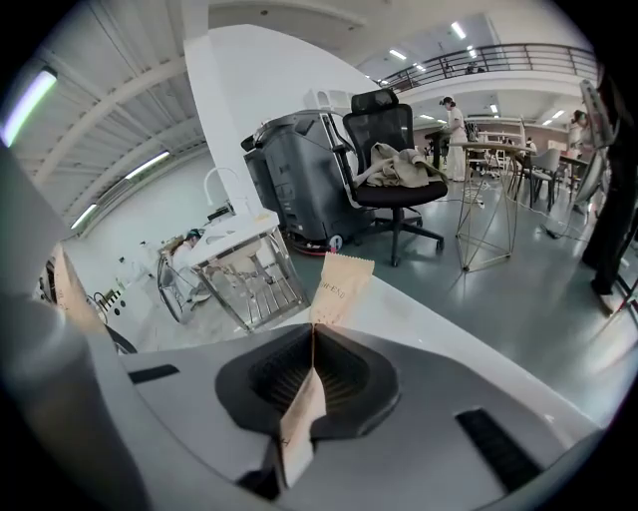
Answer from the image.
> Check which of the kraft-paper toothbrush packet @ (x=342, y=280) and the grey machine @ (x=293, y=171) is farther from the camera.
the grey machine
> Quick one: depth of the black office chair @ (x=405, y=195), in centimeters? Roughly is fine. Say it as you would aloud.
seventy centimetres
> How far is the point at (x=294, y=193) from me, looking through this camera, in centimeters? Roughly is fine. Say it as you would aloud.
one hundred five centimetres
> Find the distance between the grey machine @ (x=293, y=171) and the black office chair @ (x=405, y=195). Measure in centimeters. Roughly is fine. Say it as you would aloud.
seventy-two centimetres
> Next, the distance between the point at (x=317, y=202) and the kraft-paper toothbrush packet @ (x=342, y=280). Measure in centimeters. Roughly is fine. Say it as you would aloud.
ninety-six centimetres
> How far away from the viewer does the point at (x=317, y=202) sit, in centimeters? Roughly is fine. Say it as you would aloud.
one hundred two centimetres
